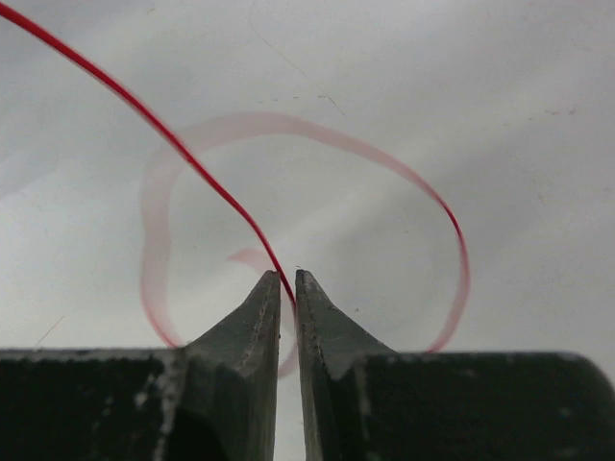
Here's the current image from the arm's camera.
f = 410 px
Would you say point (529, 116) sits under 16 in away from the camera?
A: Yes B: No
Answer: A
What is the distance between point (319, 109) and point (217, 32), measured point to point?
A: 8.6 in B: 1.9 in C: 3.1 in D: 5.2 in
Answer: D
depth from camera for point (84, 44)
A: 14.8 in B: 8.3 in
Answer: A
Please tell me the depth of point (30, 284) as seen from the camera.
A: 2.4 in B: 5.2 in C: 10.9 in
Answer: C
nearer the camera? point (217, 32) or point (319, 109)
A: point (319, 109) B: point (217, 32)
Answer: A
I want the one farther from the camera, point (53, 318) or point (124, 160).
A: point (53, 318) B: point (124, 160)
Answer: B
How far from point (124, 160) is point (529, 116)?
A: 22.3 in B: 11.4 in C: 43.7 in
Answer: B
